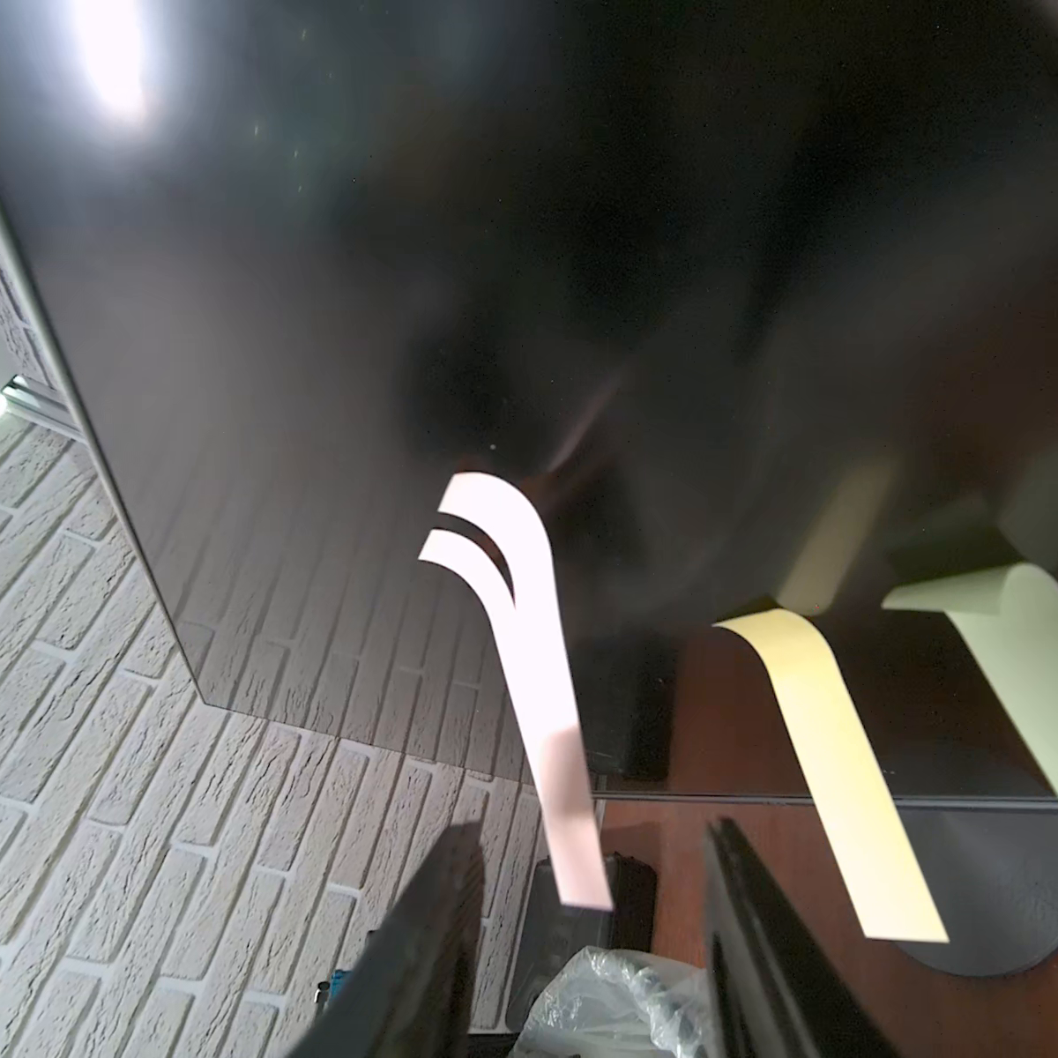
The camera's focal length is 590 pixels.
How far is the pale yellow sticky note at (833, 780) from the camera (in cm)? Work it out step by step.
Physical size ~ 1.7 cm
Edges: (810, 792), (876, 761)
Size in the image = sqrt((876 - 810)**2 + (792 - 761)**2) = 73 px
Distance = focal length * physical size / size in the image = 590 * 1.7 / 73 = 13.7 cm
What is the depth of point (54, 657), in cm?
71.6
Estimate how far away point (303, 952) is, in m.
0.729
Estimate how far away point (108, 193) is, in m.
0.069
